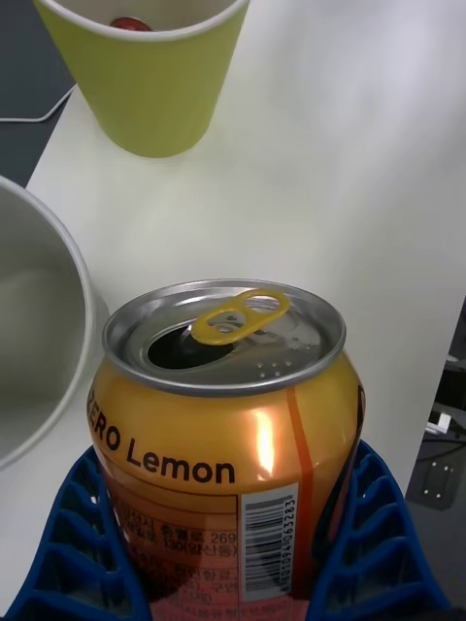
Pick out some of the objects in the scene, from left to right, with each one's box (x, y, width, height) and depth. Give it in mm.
1. green paper cup: [34, 0, 215, 157], 337 mm
2. red round object: [111, 17, 41, 15], 450 mm

